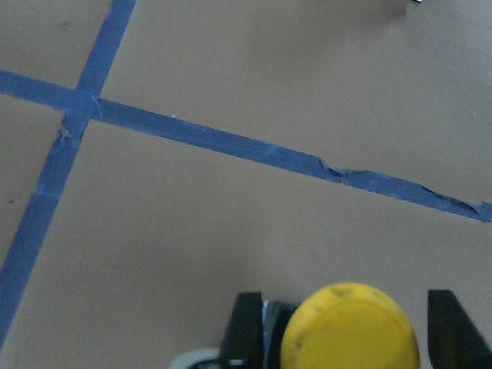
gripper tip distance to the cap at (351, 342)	2 cm.
